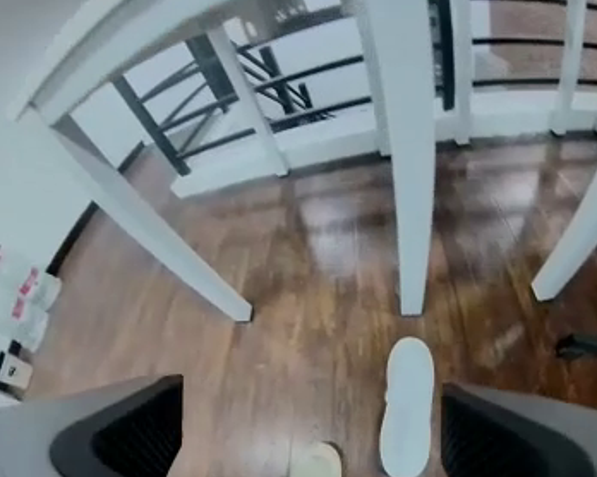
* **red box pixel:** no red box in this image
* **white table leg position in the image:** (409, 138)
